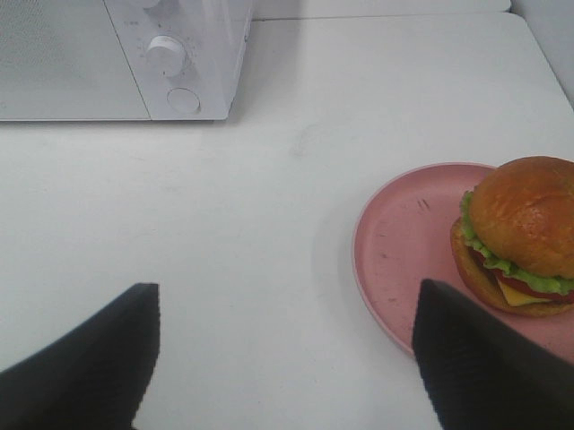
How far is the pink plate at column 404, row 250 beyond where the jaws currently end, along the gripper axis? Round it. Reply in plain English.
The remaining forward travel before the fingers are even with the pink plate at column 404, row 250 is 25 centimetres.
Distance of the burger at column 520, row 233 from the gripper fingertips? Round it. Reply in plain English.
The burger at column 520, row 233 sits 26 centimetres from the gripper's fingertips.
left/right distance from the fingertips to the pink plate at column 404, row 250
Round it. Reply in plain English.
The side offset from the fingertips to the pink plate at column 404, row 250 works out to 11 centimetres right.
